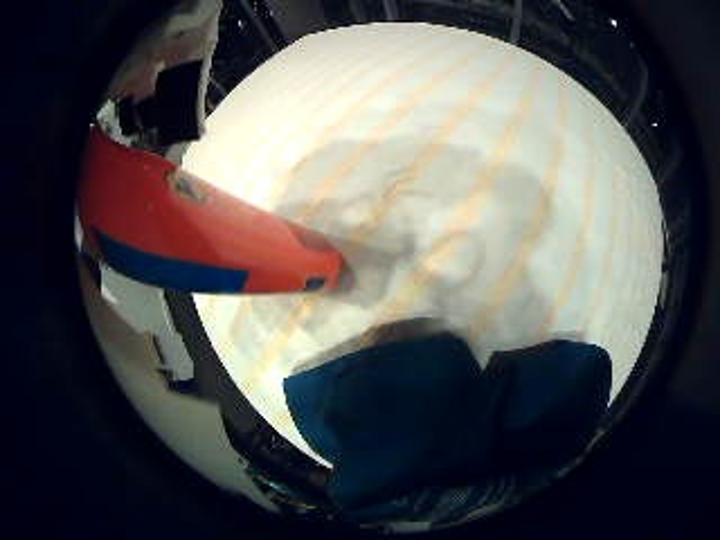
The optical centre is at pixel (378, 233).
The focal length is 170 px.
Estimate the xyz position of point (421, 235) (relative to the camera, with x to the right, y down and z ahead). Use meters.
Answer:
(0.034, 0.012, 0.147)

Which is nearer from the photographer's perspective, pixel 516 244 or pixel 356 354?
pixel 356 354

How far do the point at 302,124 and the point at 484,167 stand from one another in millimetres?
269

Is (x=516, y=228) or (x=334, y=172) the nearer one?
(x=516, y=228)

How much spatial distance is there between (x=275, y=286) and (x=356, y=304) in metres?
0.081

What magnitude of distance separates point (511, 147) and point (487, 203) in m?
0.089

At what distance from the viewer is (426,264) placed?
0.138 metres

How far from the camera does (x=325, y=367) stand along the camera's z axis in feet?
0.322

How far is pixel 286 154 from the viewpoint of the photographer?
0.722 ft

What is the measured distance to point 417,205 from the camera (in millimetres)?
156

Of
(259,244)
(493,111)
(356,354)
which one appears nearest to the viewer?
(259,244)

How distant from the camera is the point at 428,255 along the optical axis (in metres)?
0.140

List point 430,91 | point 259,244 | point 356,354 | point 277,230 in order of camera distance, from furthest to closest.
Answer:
point 430,91 > point 356,354 > point 277,230 > point 259,244

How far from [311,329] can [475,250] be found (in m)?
0.166

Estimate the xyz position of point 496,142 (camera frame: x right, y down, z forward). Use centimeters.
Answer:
(13.2, -9.1, 16.5)

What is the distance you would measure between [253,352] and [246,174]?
266 mm

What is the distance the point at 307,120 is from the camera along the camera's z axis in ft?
0.786

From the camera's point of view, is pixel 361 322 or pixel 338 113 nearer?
pixel 361 322

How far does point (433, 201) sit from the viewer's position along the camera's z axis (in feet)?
0.507

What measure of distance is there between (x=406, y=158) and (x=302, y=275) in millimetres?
149

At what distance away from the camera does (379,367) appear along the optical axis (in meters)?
0.085

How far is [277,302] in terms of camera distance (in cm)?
15.1

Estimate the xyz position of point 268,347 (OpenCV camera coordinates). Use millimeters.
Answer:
(-128, 142, 138)
